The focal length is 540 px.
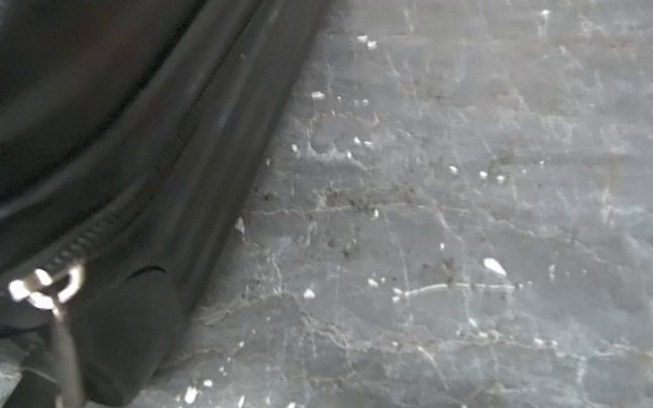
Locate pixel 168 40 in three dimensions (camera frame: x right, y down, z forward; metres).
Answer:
(-0.036, -0.034, 0.114)

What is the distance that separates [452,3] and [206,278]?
234 millimetres

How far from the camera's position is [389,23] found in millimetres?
328

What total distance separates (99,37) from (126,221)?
0.131 feet

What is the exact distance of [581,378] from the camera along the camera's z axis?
20.9 cm

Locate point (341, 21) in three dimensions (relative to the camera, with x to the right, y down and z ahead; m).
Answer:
(0.007, -0.106, 0.328)

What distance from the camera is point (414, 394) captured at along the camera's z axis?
20.2 centimetres

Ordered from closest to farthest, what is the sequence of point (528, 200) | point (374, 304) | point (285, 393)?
point (285, 393) → point (374, 304) → point (528, 200)

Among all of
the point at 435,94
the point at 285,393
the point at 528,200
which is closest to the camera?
the point at 285,393

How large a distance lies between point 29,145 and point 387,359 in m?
0.157

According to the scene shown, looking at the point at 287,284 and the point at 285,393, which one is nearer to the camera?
the point at 285,393

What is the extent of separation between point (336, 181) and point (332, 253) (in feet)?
0.122

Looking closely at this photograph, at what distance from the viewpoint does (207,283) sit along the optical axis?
21.9 cm

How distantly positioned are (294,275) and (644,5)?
27.5 cm

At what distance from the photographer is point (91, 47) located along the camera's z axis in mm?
90

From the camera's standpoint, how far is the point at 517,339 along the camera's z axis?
0.217 meters

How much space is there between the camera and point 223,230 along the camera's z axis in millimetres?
217

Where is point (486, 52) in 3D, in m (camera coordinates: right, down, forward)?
(0.089, -0.082, 0.316)

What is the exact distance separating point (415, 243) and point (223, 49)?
129 millimetres

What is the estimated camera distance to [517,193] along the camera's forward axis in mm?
257

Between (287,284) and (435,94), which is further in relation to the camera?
(435,94)

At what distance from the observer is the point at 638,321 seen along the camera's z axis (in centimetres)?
22.3

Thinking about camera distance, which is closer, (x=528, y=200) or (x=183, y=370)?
(x=183, y=370)
